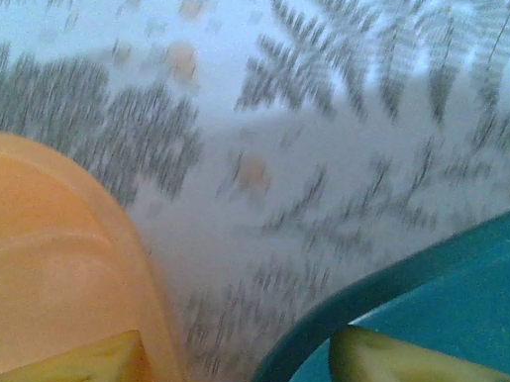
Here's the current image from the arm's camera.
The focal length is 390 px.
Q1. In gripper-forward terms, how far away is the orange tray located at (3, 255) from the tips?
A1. About 0.057 metres

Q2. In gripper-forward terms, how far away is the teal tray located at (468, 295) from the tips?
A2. About 0.037 metres

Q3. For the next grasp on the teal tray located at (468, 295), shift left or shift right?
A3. Right

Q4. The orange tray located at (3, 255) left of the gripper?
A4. Yes

